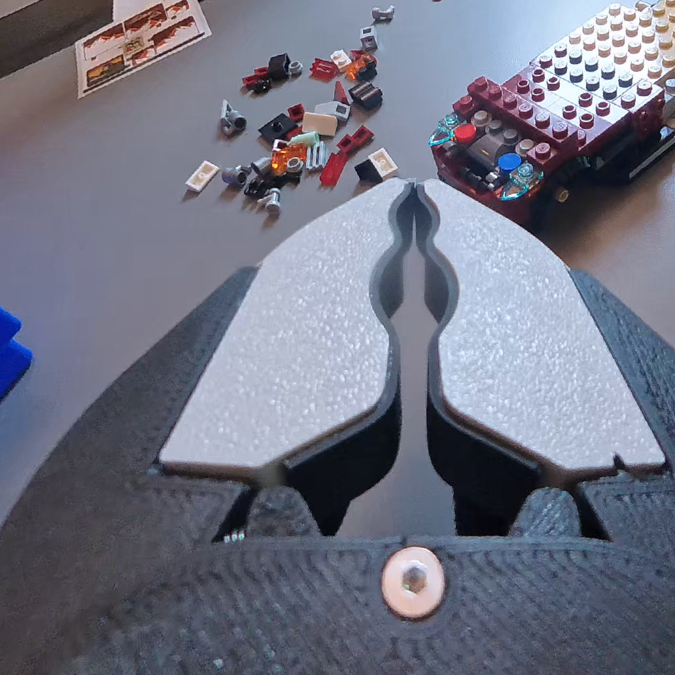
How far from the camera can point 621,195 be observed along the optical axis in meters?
0.17

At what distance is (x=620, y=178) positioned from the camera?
17.0cm

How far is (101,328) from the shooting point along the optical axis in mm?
241

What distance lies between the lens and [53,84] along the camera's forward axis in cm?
38.1

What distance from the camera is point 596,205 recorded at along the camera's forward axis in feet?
0.57

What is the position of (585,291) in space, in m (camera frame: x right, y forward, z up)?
(0.043, 0.086, 0.008)

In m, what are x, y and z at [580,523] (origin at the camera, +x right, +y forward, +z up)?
(0.028, 0.061, -0.020)

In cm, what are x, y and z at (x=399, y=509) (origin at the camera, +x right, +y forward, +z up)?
(1.9, 16.1, -4.6)

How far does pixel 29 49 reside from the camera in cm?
42.8

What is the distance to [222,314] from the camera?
9.0 cm

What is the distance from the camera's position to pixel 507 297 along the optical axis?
0.286 ft

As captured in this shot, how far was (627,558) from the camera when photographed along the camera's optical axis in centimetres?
5.4
